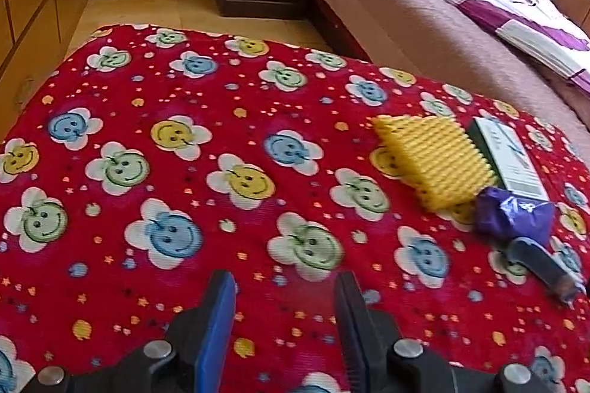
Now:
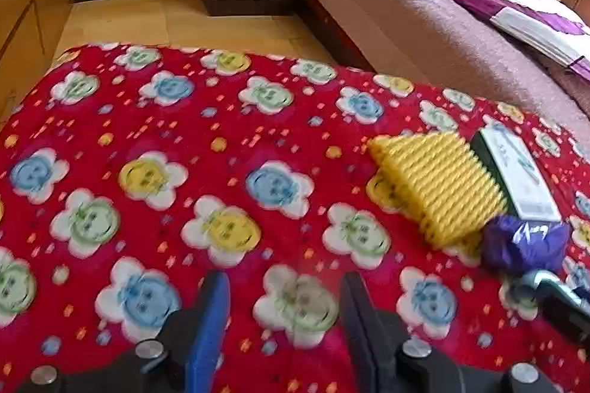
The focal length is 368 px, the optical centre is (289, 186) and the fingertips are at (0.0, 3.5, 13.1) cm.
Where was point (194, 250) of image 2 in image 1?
[217, 194]
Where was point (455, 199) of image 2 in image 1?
[449, 171]
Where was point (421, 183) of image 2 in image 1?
[419, 155]
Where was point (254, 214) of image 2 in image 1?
[269, 171]
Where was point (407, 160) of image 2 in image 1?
[407, 136]
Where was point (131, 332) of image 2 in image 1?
[155, 260]
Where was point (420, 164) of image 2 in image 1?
[418, 140]
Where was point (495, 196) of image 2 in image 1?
[486, 172]
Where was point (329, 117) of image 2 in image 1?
[339, 98]
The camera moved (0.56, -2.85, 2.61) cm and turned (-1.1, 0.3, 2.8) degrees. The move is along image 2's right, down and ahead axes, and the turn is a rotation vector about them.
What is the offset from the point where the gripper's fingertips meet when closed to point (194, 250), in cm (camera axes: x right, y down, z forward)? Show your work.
In image 1: (217, 194)
Lens distortion: small
Without the rotation = (217, 194) rotated by (1.1, -0.3, -2.8) degrees = (215, 190)
Shift in y = 190 - 250 = -60 px
Pixels from centre = 190 - 186 = 4 px
Depth = (focal length * move down - pixels from centre * move ahead) / shift = (368 * (-2.85) - 4 * 2.61) / (-60) = (-1048.8 - 10.44) / (-60) = -1059.24 / (-60) = 17.7 cm
Right of the camera ≈ -4.7 cm
Down from the camera ≈ 3.2 cm
Offset = (right, down, depth) - fingertips = (-4.7, 3.2, 17.7) - (0.0, 3.5, 13.1) = (-4.7, -0.3, 4.6) cm
Is that point where the fingertips would close? no
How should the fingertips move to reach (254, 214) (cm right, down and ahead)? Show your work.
In image 1: (269, 171)
Lens distortion: small
Without the rotation = (269, 171) rotated by (1.1, -0.3, -2.8) degrees = (266, 165)
Shift in y = 165 - 214 = -49 px
Pixels from centre = 165 - 186 = -21 px
Depth = (focal length * move down - pixels from centre * move ahead) / shift = (368 * (-2.85) - (-21) * 2.61) / (-49) = (-1048.8 - (-54.81)) / (-49) = -993.99 / (-49) = 20.3 cm
Right of the camera = (x - centre x) * depth / focal length = (254 - 289) * 20.3 / 368 = -1.9 cm
Down from the camera = (y - centre y) * depth / focal length = (214 - 186) * 20.3 / 368 = 1.5 cm
Offset = (right, down, depth) - fingertips = (-1.9, 1.5, 20.3) - (0.0, 3.5, 13.1) = (-1.9, -2.0, 7.2) cm
Is that point where the fingertips would close? no
